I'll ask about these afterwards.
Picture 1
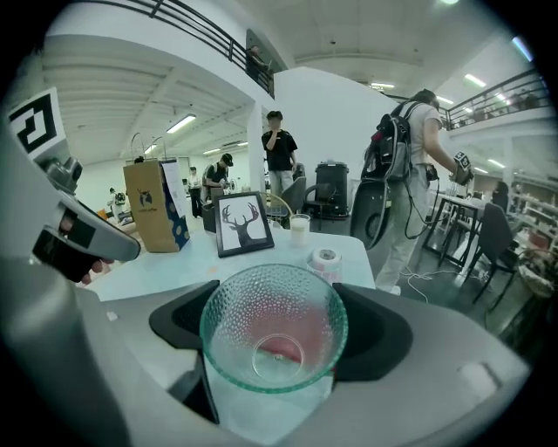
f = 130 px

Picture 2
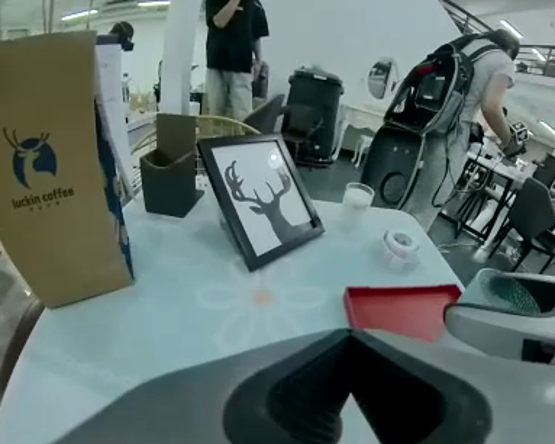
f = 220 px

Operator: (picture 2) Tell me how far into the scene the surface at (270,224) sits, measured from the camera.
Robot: 0.33 m
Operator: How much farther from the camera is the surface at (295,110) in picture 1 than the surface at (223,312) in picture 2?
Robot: 2.20 m
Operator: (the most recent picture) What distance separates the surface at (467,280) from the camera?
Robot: 1.13 m
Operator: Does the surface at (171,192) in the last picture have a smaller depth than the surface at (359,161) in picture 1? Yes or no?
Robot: Yes
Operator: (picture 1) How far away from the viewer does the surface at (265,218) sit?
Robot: 0.39 m
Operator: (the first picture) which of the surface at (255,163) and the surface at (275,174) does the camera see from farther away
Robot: The surface at (255,163)
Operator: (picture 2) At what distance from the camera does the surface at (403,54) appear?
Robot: 2.09 m
